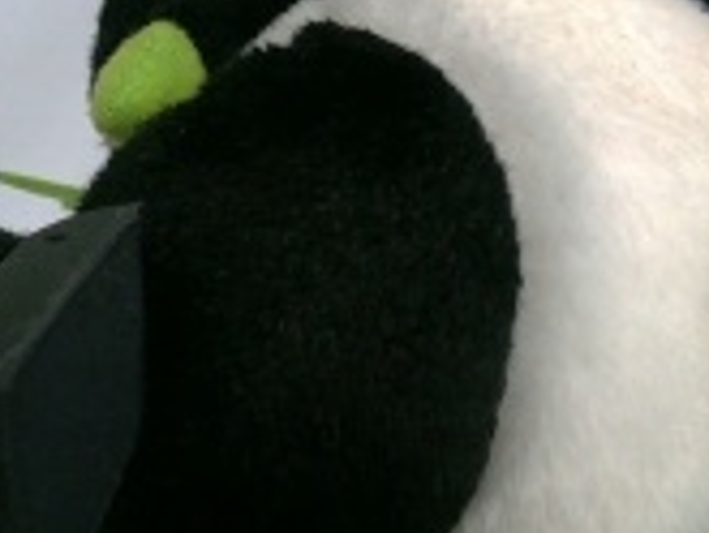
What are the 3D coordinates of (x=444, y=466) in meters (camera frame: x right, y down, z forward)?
(0.010, 0.022, 0.107)

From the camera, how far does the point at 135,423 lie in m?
0.097

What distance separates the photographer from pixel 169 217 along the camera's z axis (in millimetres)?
115

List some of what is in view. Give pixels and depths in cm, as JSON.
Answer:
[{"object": "panda", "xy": [582, 251], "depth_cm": 11.4}]

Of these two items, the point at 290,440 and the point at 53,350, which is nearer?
the point at 53,350

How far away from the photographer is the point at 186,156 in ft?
0.388

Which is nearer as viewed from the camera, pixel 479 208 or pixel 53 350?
pixel 53 350

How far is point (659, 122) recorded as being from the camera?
0.401 ft

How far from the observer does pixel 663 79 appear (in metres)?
0.125

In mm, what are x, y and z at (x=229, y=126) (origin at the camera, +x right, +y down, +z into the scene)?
(-16, -18, 119)

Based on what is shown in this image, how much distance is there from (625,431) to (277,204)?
5.0cm

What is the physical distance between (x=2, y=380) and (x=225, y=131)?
60 mm

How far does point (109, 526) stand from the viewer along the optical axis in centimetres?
10.7

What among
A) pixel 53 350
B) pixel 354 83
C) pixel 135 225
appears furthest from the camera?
pixel 354 83

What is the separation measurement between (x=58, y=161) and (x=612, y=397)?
20.8 cm

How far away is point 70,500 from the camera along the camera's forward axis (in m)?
0.077

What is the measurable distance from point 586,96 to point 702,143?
1.9cm

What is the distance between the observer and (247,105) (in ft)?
0.392
